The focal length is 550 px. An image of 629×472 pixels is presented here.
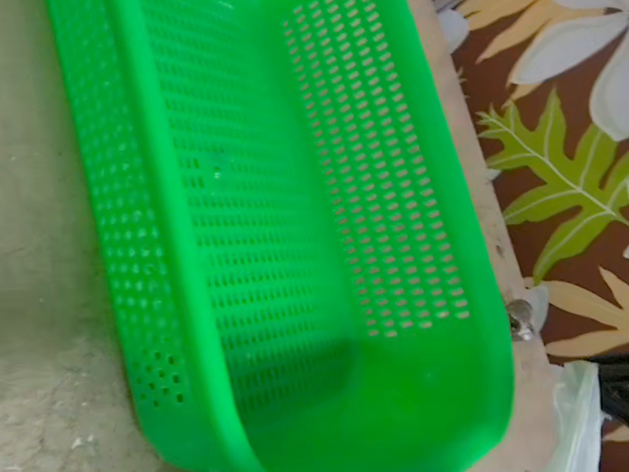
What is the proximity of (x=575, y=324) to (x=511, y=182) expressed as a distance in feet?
0.653

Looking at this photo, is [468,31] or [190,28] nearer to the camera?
[190,28]

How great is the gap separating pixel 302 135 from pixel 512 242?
50.3 cm

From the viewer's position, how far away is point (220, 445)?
18.2cm

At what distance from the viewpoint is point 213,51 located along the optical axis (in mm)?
393

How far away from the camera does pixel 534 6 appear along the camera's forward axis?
0.844 m

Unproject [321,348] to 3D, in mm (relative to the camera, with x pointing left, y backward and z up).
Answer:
(-2, -387, -74)

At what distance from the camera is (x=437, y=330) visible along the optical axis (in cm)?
40.3

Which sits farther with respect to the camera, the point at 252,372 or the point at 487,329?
the point at 487,329

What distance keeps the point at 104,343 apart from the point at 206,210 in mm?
112

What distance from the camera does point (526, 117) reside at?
0.845m

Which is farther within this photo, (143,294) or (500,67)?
(500,67)

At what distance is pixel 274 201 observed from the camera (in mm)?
395

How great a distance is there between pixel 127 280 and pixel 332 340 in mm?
192

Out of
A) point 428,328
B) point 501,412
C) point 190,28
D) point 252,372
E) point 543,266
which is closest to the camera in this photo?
point 252,372

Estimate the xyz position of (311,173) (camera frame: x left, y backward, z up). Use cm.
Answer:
(0.7, -43.7, 4.4)

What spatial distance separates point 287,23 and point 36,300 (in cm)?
30.0

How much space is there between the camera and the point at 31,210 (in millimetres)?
244

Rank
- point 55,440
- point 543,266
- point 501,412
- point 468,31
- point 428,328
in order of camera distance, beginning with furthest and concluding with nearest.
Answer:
1. point 468,31
2. point 543,266
3. point 428,328
4. point 501,412
5. point 55,440

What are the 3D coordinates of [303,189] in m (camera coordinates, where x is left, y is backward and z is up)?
(0.012, -0.428, 0.031)

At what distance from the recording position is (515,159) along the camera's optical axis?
85.2cm

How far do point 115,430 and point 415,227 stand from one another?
25.0cm

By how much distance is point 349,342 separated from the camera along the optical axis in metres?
0.415
